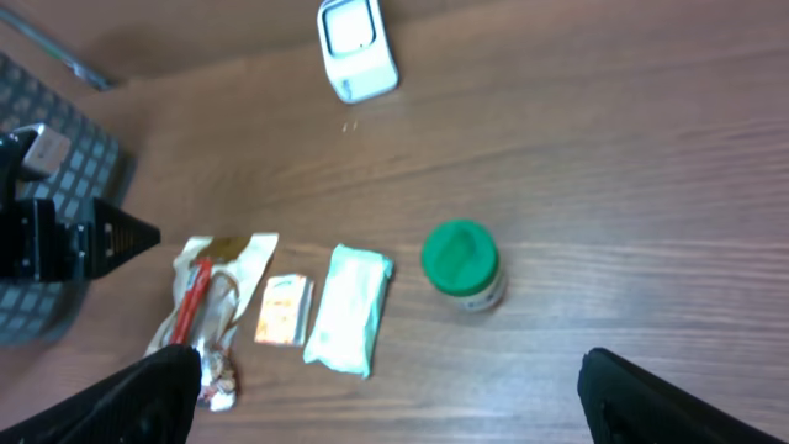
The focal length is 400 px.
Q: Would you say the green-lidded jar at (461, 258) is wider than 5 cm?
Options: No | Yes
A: Yes
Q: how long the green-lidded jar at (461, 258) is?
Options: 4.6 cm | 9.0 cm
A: 9.0 cm
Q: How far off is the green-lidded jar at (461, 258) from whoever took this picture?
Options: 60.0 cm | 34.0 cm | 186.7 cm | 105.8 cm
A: 34.0 cm
